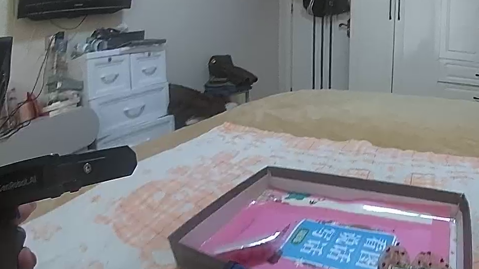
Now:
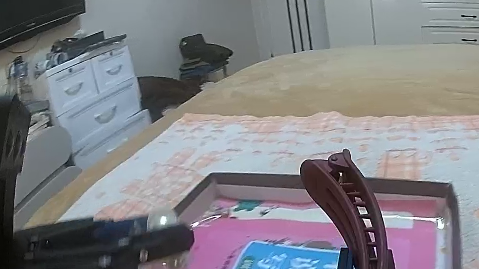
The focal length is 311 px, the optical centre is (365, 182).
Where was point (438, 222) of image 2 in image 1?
[451, 221]
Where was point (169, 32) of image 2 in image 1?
[200, 47]
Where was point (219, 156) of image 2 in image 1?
[265, 159]
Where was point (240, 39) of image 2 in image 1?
[265, 68]
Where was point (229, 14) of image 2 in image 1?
[258, 42]
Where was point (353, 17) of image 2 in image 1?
[375, 64]
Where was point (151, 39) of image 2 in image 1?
[184, 50]
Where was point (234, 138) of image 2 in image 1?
[276, 148]
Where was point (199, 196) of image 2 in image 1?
[254, 184]
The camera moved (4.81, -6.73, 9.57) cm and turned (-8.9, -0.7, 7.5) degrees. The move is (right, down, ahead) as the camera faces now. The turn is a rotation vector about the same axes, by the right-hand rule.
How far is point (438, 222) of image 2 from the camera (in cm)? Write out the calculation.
Same point in image 1: (451, 221)
Lens distortion: small
Without the rotation = (451, 221) rotated by (8.9, 0.7, -7.5) degrees = (456, 161)
Disparity in y = 161 - 222 = -61 px
Pixels from centre = 161 - 182 = -21 px
Depth = (focal length * move down - pixels from centre * move ahead) / disparity = (311 * (-6.73) - (-21) * 9.57) / (-61) = (-2093.03 - (-200.97)) / (-61) = -1892.06 / (-61) = 31.0 cm
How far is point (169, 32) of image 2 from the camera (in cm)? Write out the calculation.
Same point in image 1: (200, 47)
Lens distortion: too large to triangulate
Depth by eye ≈ 181.7 cm
